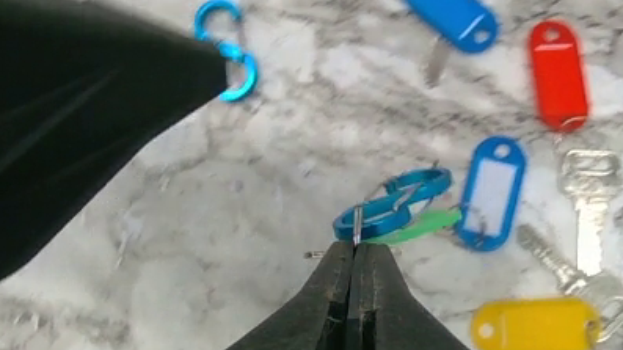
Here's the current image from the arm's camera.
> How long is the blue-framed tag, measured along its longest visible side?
It's about 0.048 metres long.
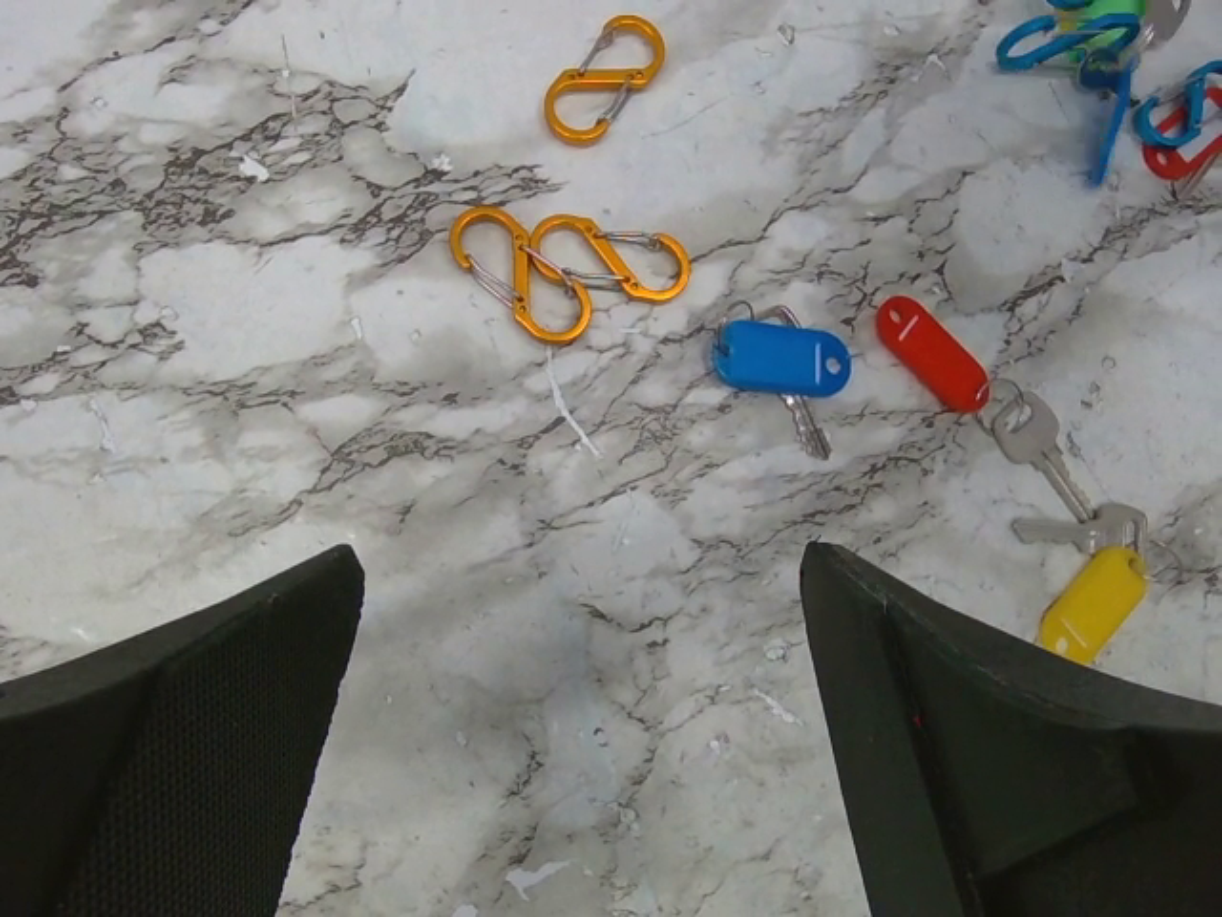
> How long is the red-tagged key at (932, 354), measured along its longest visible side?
It's about 0.049 metres long.
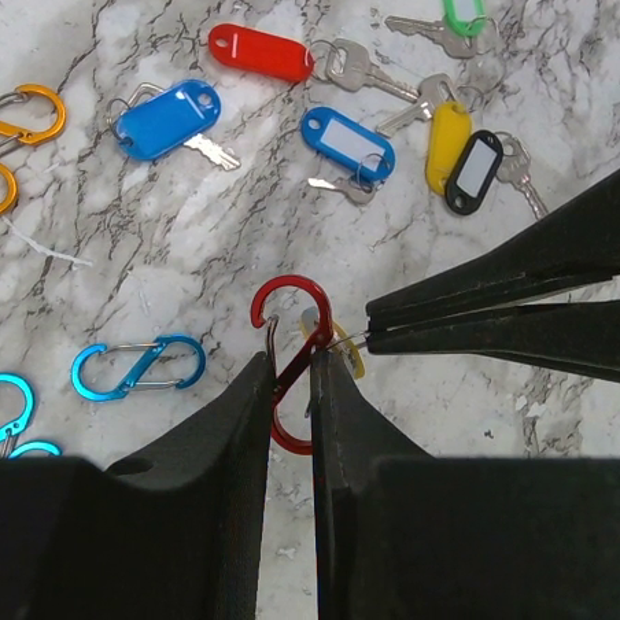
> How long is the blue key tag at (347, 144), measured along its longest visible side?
It's about 0.048 metres long.
